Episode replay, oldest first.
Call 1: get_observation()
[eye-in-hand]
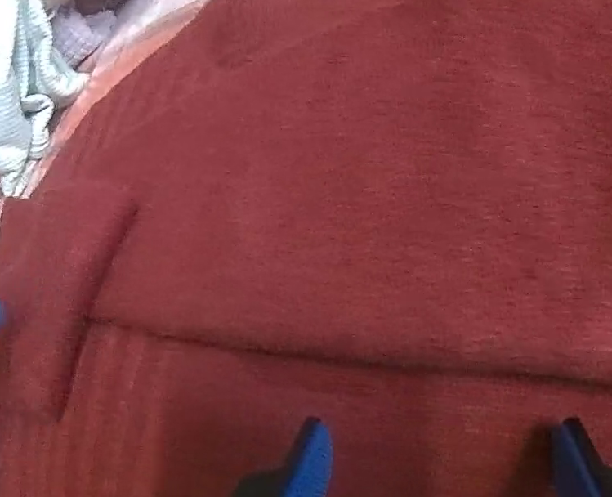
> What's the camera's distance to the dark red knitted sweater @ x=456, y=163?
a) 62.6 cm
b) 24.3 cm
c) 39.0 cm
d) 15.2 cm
d
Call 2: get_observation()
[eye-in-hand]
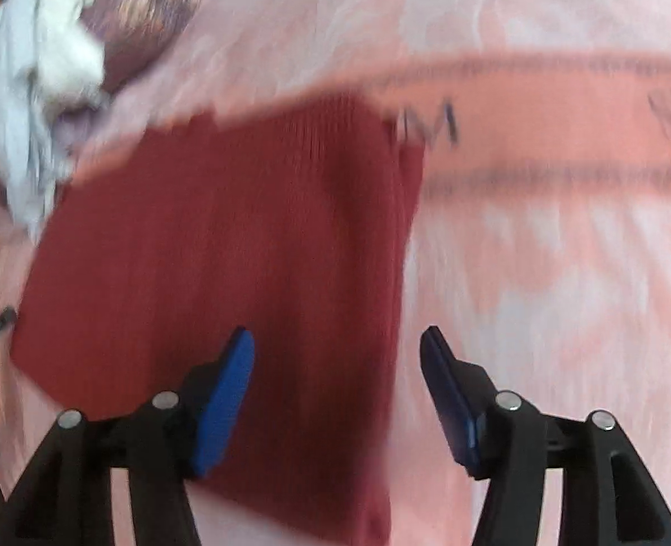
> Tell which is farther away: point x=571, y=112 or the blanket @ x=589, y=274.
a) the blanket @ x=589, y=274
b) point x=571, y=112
b
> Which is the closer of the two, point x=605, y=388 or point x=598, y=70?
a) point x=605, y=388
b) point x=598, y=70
a
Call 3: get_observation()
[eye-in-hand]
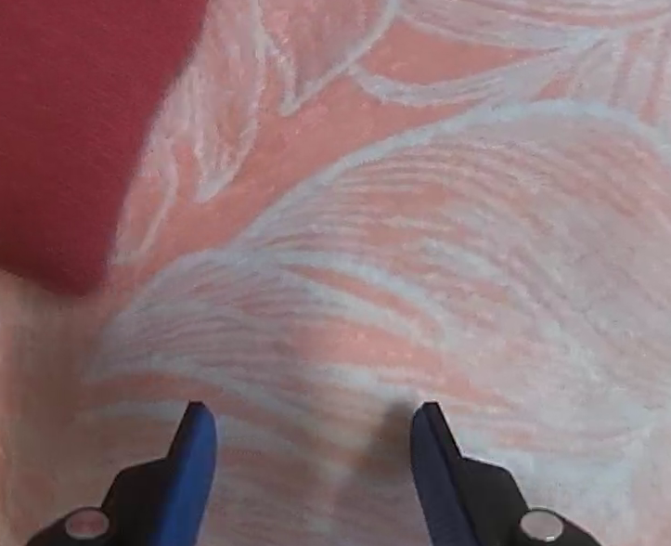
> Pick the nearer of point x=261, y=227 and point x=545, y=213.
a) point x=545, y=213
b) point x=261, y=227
a
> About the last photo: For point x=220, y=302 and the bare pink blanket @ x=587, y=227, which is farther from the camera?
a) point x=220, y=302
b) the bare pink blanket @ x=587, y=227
a
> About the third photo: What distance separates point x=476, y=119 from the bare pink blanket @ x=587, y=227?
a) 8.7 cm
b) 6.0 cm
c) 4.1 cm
c
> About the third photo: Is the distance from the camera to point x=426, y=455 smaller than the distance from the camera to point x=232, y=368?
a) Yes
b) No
a
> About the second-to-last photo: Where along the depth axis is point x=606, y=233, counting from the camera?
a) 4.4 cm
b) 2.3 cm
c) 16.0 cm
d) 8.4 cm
c
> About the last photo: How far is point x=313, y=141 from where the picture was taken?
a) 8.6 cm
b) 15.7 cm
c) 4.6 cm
b
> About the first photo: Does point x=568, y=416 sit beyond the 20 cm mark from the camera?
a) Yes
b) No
b
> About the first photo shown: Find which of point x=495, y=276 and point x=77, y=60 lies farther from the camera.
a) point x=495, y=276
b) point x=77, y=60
b
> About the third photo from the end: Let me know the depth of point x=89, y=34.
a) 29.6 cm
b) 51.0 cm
b
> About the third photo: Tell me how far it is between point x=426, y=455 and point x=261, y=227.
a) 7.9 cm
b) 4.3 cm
a
